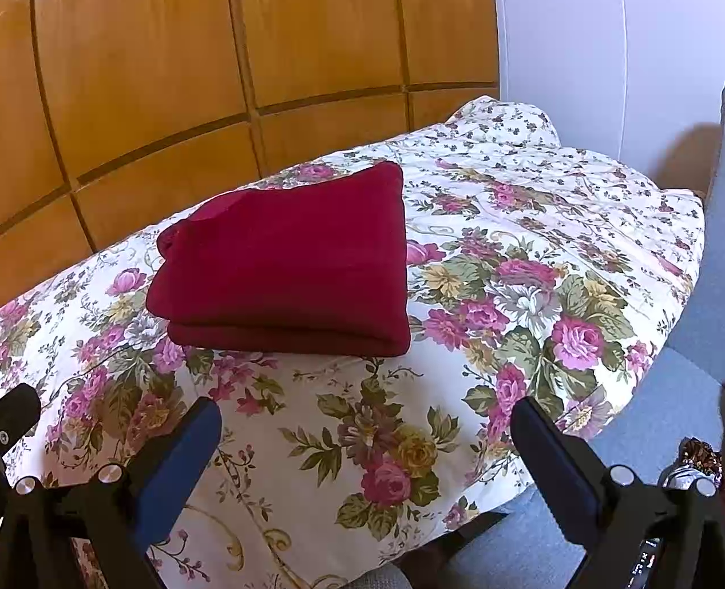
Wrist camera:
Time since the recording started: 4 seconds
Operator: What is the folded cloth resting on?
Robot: A bed-like surface with a floral cover
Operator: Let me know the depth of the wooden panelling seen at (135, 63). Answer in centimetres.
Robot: 42.6
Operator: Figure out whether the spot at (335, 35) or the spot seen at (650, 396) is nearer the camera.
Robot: spot seen at (650, 396)
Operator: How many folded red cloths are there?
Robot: One
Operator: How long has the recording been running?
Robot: The recording has been running for 4 seconds.
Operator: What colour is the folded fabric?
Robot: Dark red
